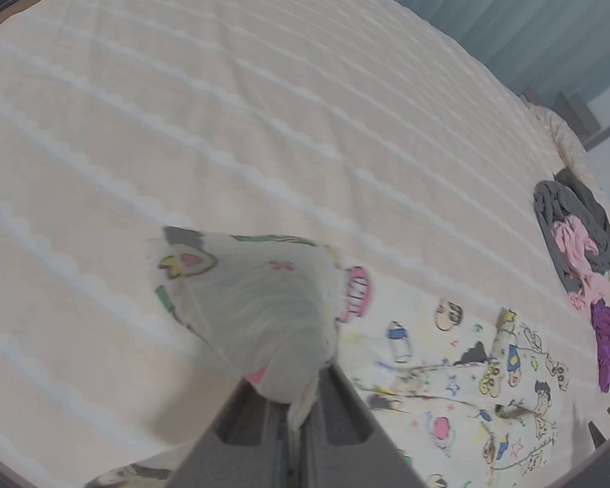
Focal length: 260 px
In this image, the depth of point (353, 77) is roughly 14 in.
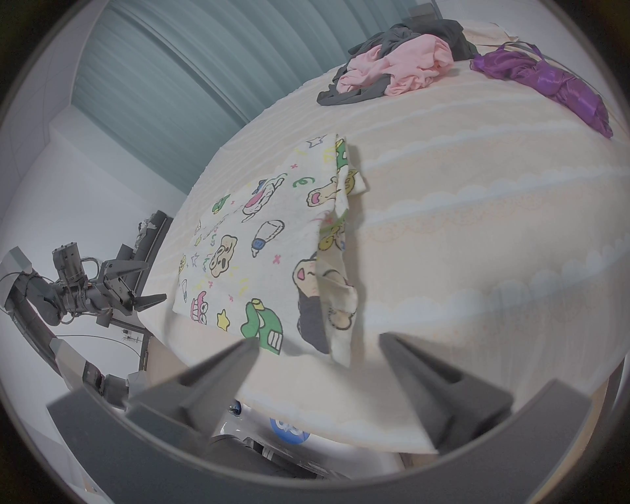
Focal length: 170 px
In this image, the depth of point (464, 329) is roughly 3 in.
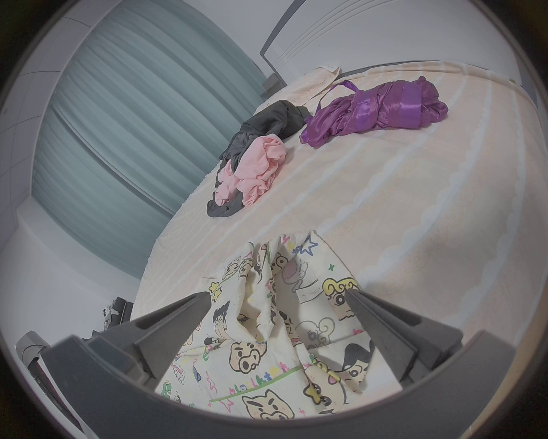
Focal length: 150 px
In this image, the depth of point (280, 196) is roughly 11 in.
